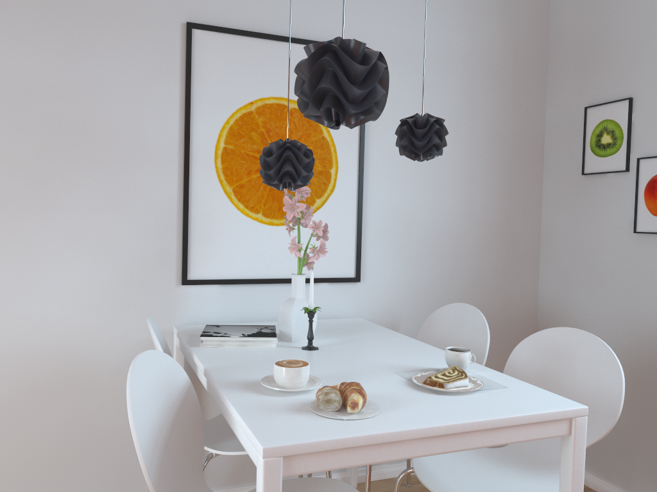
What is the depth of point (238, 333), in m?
2.012
